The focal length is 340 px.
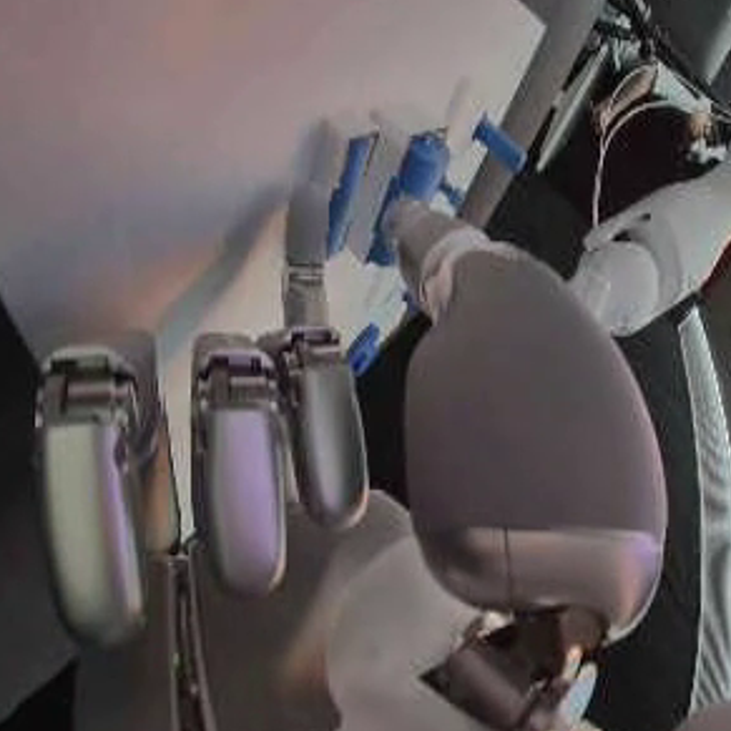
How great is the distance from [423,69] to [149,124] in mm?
129

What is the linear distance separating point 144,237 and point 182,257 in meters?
0.018

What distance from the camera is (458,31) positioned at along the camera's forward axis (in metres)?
0.135

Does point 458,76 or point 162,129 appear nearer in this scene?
point 162,129

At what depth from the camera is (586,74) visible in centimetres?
107.4

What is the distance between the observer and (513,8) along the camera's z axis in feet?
0.531

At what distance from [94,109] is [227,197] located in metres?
0.052

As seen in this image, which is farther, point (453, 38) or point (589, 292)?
point (589, 292)

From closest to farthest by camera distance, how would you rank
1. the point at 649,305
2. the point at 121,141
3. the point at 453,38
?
the point at 121,141 → the point at 453,38 → the point at 649,305

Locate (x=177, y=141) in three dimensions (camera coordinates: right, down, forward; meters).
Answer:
(-0.050, -0.046, 0.072)

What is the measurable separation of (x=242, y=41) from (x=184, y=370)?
113 millimetres

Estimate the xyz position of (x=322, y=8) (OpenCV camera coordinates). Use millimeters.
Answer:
(-13, -85, 77)

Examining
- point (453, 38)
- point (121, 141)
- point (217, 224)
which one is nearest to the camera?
point (121, 141)

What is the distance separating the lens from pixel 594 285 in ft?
1.010

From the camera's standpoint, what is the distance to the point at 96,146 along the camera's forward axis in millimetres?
55

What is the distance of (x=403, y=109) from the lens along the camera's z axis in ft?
0.466

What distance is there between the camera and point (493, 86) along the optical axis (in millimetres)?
216

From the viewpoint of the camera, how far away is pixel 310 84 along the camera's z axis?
9.4 centimetres

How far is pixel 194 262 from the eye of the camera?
10.6cm

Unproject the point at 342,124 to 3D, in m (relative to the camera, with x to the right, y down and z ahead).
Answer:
(-0.009, -0.074, 0.116)

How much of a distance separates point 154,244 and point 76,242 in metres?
0.025

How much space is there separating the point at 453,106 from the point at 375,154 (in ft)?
0.317

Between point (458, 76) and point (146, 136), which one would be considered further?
point (458, 76)
